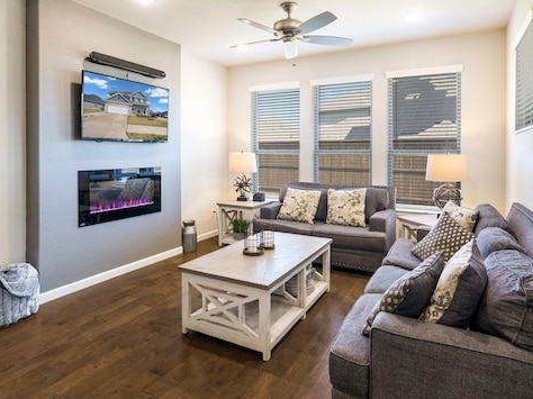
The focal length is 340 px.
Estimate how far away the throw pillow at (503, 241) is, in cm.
205.5
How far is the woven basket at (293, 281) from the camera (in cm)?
294.4
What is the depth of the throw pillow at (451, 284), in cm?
146.2
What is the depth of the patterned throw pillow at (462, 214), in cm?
287.7
